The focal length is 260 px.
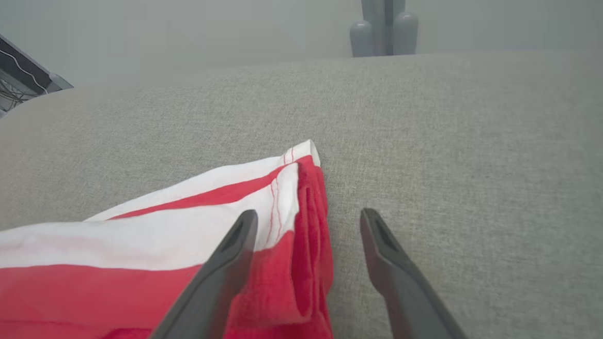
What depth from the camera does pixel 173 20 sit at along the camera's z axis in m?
0.527

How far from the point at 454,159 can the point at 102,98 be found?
41.5cm

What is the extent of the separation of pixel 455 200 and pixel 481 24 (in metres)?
0.417

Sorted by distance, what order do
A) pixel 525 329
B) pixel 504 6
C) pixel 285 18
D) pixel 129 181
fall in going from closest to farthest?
pixel 525 329 < pixel 129 181 < pixel 504 6 < pixel 285 18

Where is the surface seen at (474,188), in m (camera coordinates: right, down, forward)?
(0.098, 0.011, 0.143)

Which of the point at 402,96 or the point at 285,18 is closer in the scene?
the point at 402,96

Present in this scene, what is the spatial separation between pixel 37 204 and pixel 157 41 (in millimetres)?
493

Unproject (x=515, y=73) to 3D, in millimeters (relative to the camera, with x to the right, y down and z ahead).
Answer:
(164, -74, 189)

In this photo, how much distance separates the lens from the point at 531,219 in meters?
0.127

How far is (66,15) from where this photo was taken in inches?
22.73

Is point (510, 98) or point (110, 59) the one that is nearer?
point (510, 98)

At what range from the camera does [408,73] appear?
214mm

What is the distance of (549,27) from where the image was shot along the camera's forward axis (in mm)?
372

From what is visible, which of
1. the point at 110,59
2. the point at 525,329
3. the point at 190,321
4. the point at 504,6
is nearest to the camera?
the point at 190,321

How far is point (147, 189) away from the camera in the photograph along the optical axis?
203 mm

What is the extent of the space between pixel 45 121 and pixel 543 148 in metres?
0.542

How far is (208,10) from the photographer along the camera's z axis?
488 mm

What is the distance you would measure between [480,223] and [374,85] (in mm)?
134

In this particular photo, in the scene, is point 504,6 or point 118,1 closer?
point 504,6

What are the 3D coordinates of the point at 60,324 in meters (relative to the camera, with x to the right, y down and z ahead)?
(-0.117, 0.075, 0.117)

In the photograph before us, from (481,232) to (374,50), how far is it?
44.5cm

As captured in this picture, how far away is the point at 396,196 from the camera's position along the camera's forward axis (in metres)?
0.150

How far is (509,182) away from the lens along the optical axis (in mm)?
140
